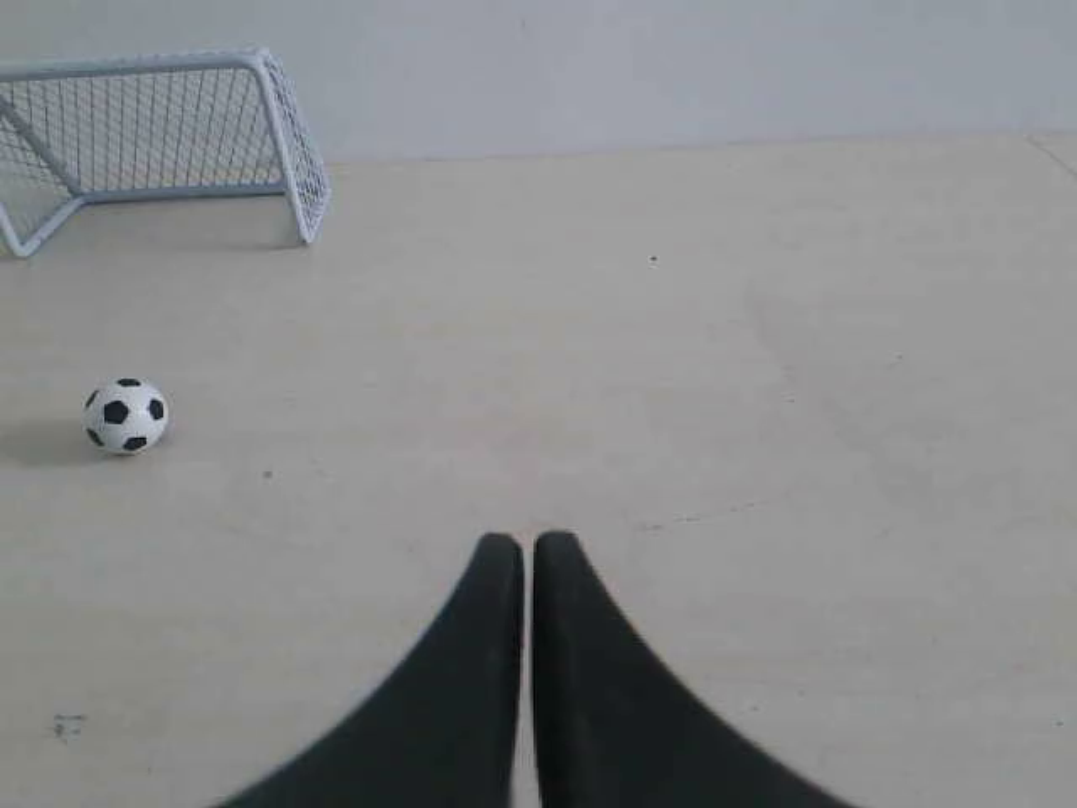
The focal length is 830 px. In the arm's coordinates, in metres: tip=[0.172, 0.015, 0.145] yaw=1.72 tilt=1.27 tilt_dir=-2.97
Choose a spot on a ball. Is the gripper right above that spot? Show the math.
Ball: at (127, 416)
Going straight down, the gripper lands: below the image
Gap right in the image ≈ -0.194 m
Gap up in the image ≈ 0.212 m
Image right, in the arm's axes = (cos(yaw), sin(yaw)) = (cos(1.72), sin(1.72)) = (-0.149, 0.989)
Image up, in the arm's axes = (-sin(yaw), cos(yaw)) = (-0.989, -0.149)
Move = gap right · image right + gap up · image up = -0.194 · (-0.149, 0.989) + 0.212 · (-0.989, -0.149) = (-0.181, -0.223) m
Target = tip + move = (0.172, 0.015) + (-0.181, -0.223) = (-0.009, -0.208) m
Length of the move = √((-0.181)² + (-0.223)²) = 0.287 m
Lined up (within 0.02 m)? 0.287 ≥ 0.02, so no
